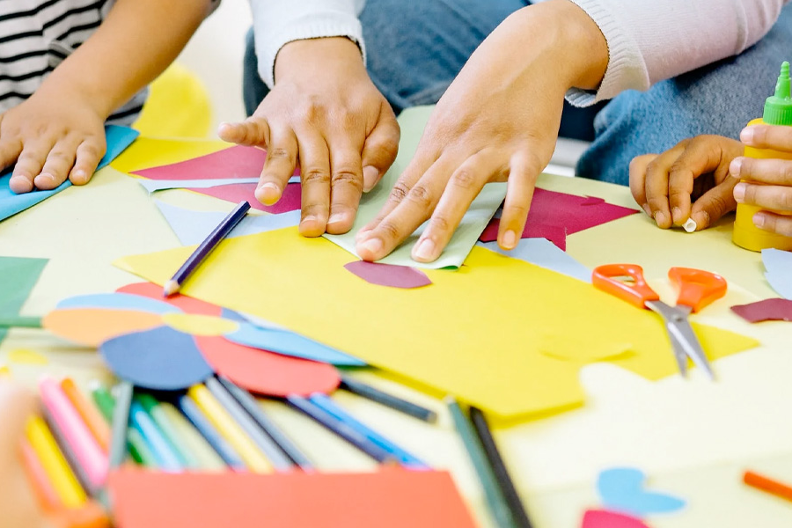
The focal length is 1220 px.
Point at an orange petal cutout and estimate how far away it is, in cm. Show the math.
Position in the image: (267, 370)
Opposite edges: (197, 348), (336, 386)
Size in pixels = sqrt((336 - 197)^2 + (386 - 348)^2) = 144 px
Real size: about 5.9 cm
Distance = focal length * real size / size in pixels = 1220 * 5.9 / 144 = 50.0 cm
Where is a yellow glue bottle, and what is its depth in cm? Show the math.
Position in the image: (744, 210)
Opposite edges: (753, 249), (786, 63)
Size in pixels = sqrt((786 - 753)^2 + (249 - 63)^2) = 189 px
Real size: about 10.5 cm
Distance = focal length * real size / size in pixels = 1220 * 10.5 / 189 = 67.8 cm
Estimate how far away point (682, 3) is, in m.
0.865
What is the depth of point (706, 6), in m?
0.881
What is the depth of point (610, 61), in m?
0.834
